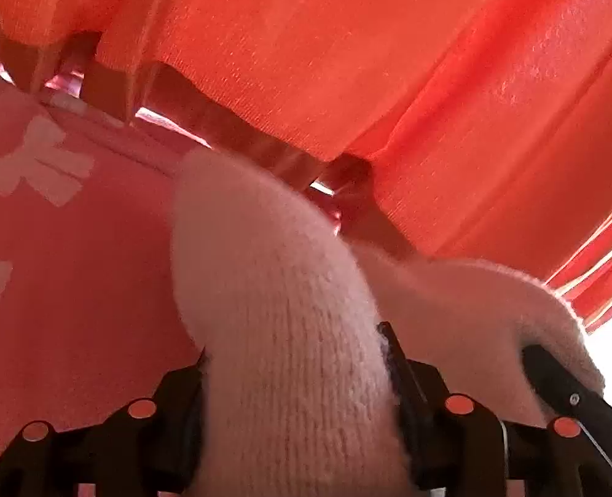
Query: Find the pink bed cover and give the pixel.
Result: [66, 305]
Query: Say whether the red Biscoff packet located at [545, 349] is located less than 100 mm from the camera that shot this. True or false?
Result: I can't spot any red Biscoff packet.
